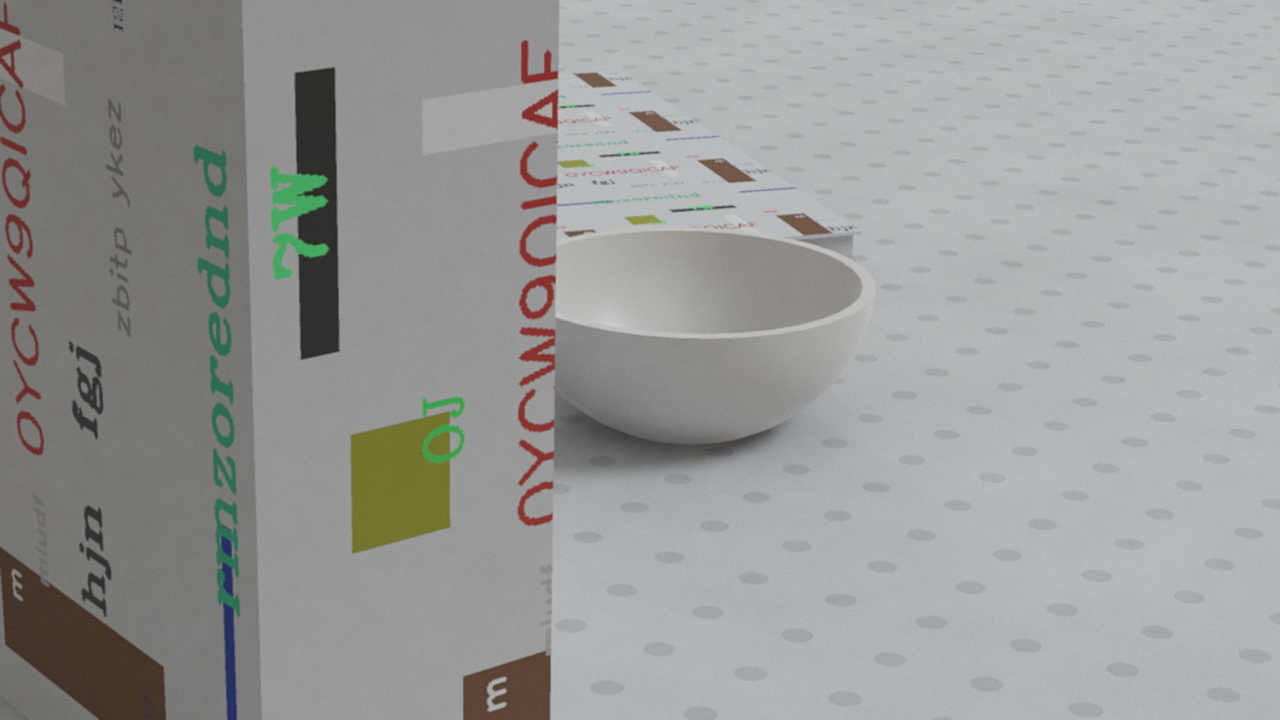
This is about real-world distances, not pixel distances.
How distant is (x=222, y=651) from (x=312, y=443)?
3.8 cm

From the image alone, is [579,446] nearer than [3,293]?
No

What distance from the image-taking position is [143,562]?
16.18 inches

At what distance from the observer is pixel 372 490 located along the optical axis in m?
0.39

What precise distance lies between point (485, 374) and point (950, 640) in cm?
14.3

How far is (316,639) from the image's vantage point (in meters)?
0.39

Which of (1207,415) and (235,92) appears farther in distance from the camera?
(1207,415)

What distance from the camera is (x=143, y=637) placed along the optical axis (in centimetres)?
41.6

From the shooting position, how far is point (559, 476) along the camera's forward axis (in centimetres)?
57.8

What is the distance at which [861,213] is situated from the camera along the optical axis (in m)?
0.79

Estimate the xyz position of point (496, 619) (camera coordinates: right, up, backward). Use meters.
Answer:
(-0.023, -0.041, -0.413)

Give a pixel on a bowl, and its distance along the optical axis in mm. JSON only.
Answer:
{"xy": [702, 299], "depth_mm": 643}

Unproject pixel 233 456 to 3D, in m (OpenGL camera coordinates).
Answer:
(-0.060, -0.014, -0.380)

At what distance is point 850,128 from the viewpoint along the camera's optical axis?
88.7 cm

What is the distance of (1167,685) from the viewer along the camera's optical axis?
48.5cm

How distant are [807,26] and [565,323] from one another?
49.5 centimetres

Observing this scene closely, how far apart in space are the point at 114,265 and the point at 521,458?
6.9 cm
